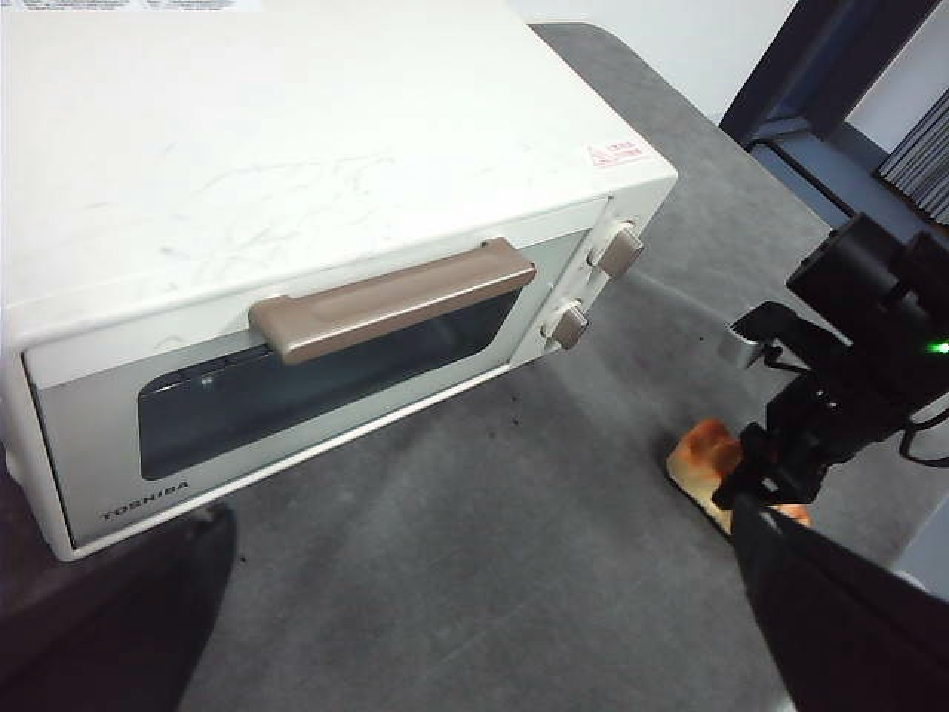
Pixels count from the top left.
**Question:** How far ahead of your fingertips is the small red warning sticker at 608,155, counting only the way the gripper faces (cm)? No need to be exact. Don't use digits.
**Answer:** thirty-one centimetres

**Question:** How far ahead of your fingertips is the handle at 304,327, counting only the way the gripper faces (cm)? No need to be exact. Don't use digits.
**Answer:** fourteen centimetres

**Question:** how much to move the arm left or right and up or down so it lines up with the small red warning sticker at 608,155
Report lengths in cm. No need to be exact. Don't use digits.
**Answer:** seven centimetres right and four centimetres up

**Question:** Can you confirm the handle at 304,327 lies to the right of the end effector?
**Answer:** no

